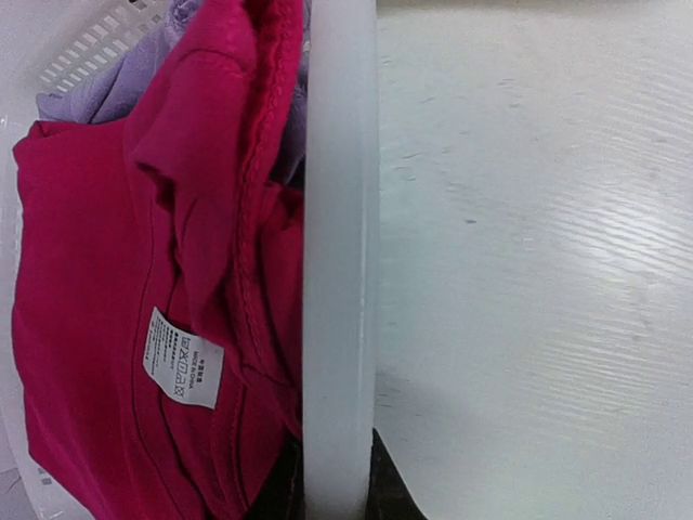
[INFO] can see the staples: nope
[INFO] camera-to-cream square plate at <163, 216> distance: can't see any cream square plate
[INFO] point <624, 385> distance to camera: 12.0 cm
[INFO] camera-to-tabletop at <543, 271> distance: 13.8 cm
